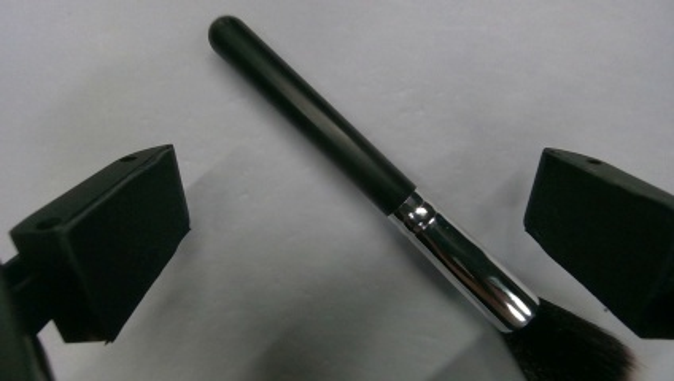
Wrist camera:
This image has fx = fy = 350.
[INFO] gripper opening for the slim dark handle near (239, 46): 0.4 inches
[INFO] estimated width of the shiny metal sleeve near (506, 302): 0.5 inches
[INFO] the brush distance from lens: 3.8 inches
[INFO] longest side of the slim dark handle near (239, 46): 2.9 inches
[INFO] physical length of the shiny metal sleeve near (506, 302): 1.8 inches
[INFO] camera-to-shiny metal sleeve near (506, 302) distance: 3.6 inches
